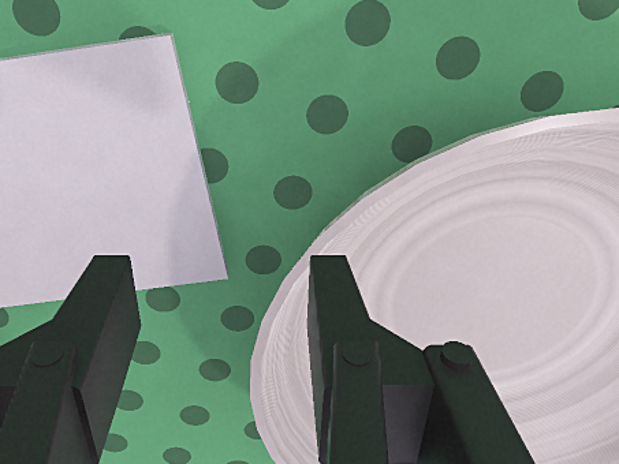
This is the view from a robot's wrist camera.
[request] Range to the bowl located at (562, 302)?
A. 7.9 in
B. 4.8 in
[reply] A
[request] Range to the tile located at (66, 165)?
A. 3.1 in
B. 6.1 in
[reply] B
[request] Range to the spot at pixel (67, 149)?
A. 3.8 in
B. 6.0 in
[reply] B
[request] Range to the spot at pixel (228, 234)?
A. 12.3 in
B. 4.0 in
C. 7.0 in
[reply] C
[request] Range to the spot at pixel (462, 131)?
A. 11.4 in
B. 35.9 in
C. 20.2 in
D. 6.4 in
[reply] D
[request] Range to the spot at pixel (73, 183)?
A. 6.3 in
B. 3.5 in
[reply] A
